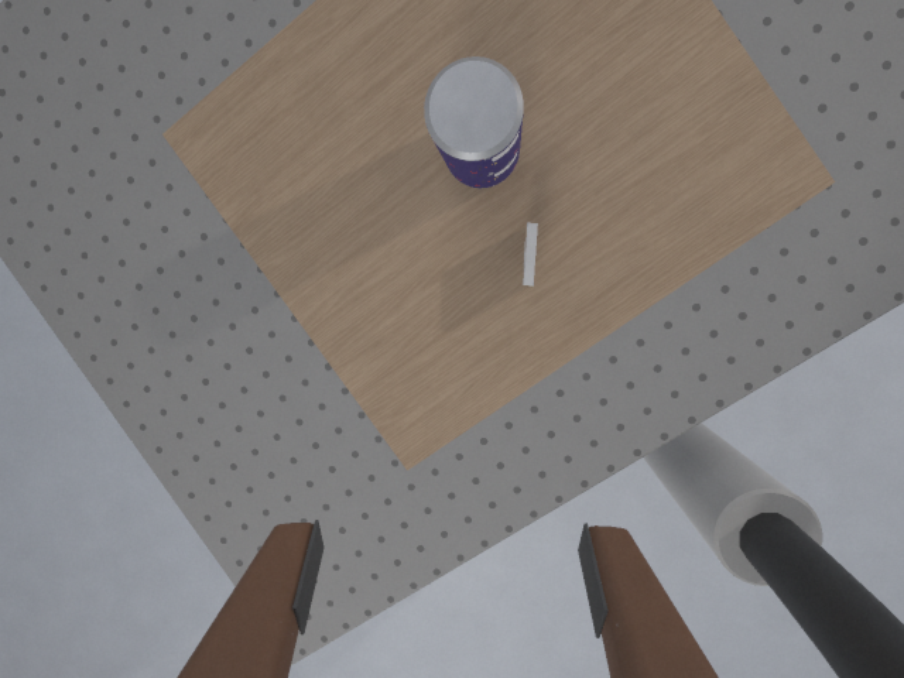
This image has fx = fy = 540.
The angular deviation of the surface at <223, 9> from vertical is 90°.
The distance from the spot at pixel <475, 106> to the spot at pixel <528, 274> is 14.4 centimetres.
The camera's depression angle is 81°.
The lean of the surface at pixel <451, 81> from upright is 90°.
